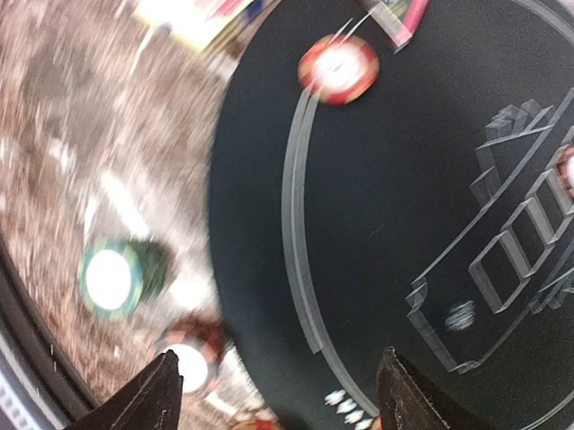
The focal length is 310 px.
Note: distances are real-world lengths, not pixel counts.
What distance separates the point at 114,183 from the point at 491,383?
11.46 inches

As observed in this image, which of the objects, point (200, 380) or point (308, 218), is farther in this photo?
point (308, 218)

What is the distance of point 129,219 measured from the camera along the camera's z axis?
16.7 centimetres

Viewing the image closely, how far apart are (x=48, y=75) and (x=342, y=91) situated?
0.691 ft

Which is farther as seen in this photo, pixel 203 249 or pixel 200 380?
pixel 203 249

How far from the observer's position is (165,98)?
0.17 meters

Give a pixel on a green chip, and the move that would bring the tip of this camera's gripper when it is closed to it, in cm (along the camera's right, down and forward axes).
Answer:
[109, 278], offset (-8.5, -2.1, 4.2)

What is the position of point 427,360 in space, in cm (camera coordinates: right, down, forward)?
(9.4, 9.2, 16.4)

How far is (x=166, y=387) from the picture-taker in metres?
0.08

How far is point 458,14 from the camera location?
6.67 inches

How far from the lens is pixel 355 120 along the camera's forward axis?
0.17m

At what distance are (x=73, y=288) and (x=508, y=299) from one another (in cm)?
29.2

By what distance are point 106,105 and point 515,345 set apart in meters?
0.33

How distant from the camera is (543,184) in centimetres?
16.7

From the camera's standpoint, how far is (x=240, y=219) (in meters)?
0.17

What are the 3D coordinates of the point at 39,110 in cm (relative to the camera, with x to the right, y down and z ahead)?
(-17.5, -7.7, 16.8)

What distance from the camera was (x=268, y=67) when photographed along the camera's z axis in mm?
167
